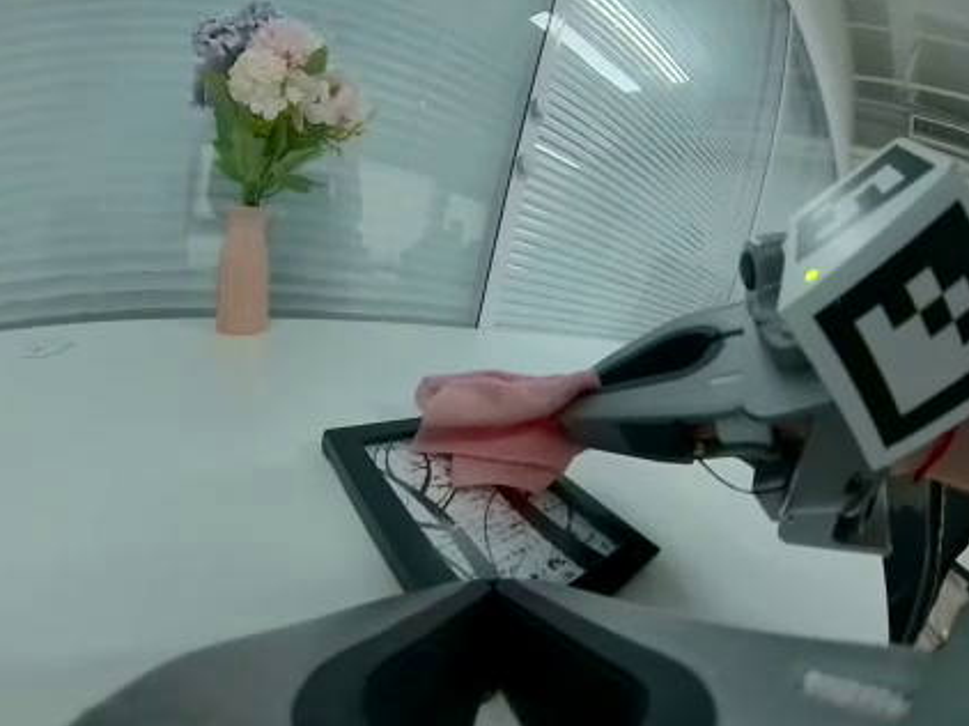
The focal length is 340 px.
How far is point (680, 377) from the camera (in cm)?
13.5
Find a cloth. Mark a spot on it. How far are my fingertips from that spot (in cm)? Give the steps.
Where the fingertips would meet: at (503, 557), depth ≈ 11.0 cm
Cloth: at (501, 433), depth ≈ 17.7 cm
Ahead = object depth − fingertip depth = 17.7 − 11.0 = 6.7 cm
Right of the fingertips ≈ 0.4 cm
Down from the fingertips ≈ -3.5 cm
Total distance = √(ahead² + right² + down²) = √(6.7² + 0.4² + (-3.5)²) = 7.6 cm
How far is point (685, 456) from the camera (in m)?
0.133
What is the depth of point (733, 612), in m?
0.137
